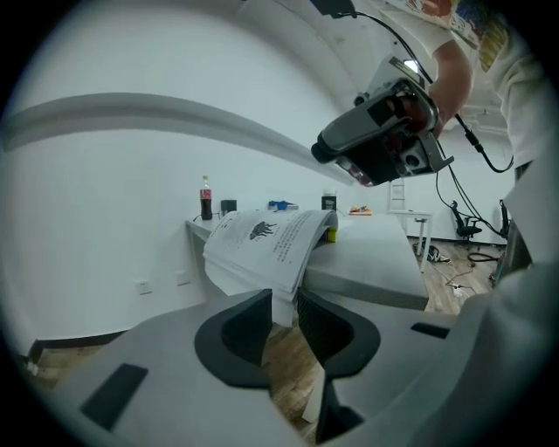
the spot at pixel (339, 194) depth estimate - 2.46 m.
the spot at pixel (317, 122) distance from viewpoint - 1.51 m.
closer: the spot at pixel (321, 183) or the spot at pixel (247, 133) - The spot at pixel (247, 133).
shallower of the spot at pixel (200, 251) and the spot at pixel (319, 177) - The spot at pixel (200, 251).
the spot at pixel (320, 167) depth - 1.88 m.
